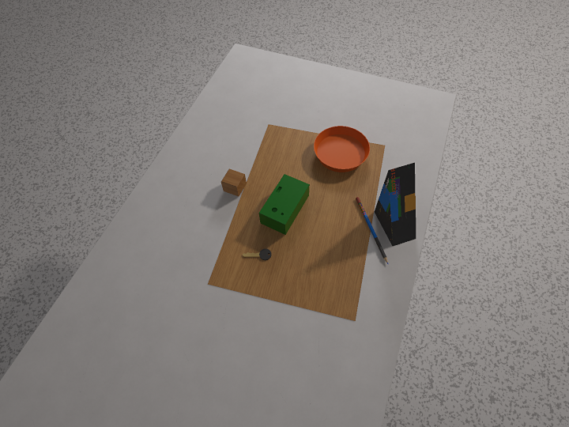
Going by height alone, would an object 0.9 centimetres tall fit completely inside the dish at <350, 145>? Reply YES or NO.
YES.
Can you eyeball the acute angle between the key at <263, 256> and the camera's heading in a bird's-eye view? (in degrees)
79
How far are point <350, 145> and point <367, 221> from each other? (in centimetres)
18.7
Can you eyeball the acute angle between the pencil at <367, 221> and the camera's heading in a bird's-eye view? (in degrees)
14
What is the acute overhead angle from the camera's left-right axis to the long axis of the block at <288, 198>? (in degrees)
62
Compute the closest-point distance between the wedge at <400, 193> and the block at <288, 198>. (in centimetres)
13.1
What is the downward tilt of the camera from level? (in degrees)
59
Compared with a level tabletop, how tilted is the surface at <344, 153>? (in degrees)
0
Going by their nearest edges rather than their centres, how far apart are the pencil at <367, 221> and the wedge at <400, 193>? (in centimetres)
1.8
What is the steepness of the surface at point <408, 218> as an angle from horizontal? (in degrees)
59
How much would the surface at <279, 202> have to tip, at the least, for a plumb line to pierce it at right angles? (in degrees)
0
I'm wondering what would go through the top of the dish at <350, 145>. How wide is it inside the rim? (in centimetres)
11.4
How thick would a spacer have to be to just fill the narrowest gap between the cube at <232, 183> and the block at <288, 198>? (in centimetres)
6.8
